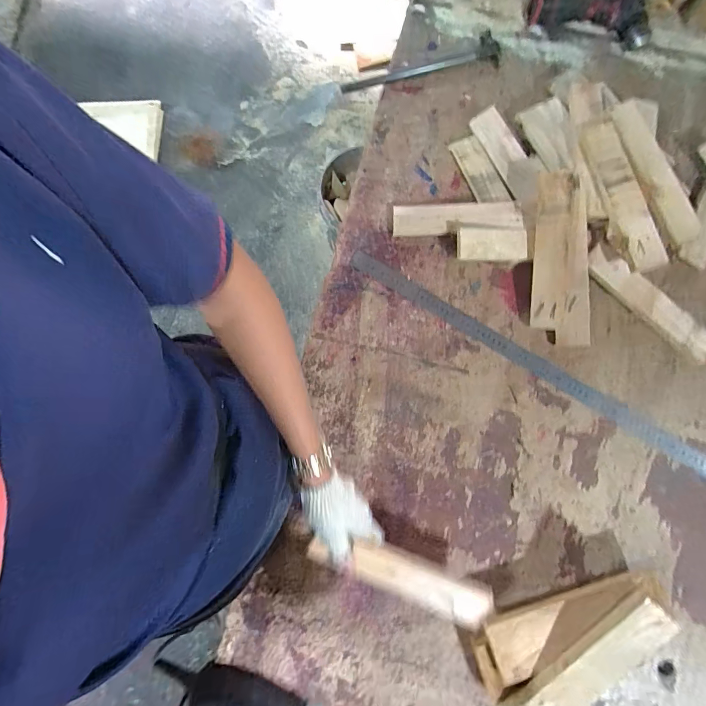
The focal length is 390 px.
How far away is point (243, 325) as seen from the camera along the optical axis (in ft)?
1.365

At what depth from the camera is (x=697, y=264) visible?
2.009 ft

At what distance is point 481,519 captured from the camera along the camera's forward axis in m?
0.575

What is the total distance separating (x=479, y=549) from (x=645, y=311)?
44.3 cm

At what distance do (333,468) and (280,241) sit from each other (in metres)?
1.146

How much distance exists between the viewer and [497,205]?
0.623m

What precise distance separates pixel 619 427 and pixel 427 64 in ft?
2.269

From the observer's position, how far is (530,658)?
19.60 inches

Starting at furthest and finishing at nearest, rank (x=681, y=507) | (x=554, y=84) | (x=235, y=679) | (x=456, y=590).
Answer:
(x=554, y=84) > (x=681, y=507) > (x=456, y=590) > (x=235, y=679)

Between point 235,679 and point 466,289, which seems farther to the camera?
point 466,289

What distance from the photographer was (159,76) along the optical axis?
1.665 metres

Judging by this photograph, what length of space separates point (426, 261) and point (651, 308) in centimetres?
35.1

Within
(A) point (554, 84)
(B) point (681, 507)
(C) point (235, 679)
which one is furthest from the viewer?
(A) point (554, 84)

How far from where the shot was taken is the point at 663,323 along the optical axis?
0.597 metres

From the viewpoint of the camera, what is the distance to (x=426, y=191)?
665 millimetres

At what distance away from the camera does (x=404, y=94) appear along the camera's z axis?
687 millimetres

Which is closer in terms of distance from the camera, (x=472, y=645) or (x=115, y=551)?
(x=115, y=551)

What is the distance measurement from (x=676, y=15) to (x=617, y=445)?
0.737 metres

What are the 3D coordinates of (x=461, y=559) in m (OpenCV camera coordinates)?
(0.158, 0.301, 0.566)

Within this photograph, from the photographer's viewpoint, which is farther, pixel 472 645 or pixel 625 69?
pixel 625 69

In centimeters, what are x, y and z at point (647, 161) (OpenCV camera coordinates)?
(42.4, -27.6, 55.9)

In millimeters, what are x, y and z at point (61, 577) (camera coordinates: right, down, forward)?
(-145, 111, 192)

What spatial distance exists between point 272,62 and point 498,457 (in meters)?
1.709
